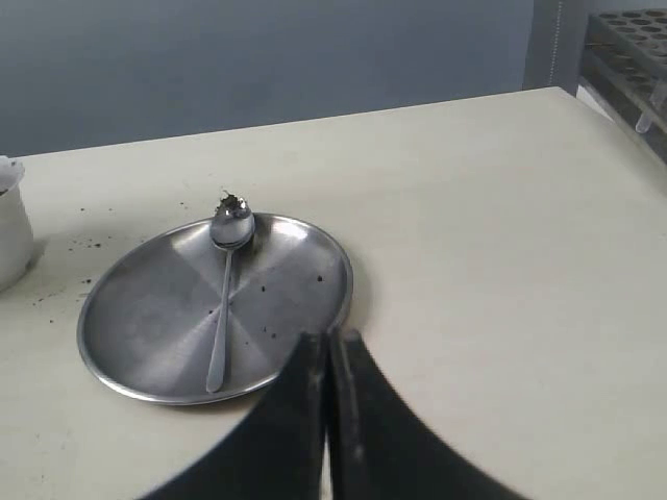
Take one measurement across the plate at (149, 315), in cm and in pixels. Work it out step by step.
Real size: about 20.3 cm
Edge pixels: (82, 354), (349, 264)
Apparent size = sqrt((349 - 82)^2 + (354 - 264)^2) = 282 px
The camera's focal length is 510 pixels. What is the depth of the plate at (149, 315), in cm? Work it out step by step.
Distance from the camera = focal length * real size / apparent size = 510 * 20.3 / 282 = 36.7 cm
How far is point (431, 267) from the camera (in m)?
0.43
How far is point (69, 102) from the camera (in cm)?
85.1
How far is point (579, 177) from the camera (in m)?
0.51
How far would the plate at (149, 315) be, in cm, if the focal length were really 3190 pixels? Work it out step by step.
Distance from the camera = focal length * real size / apparent size = 3190 * 20.3 / 282 = 229.6 cm
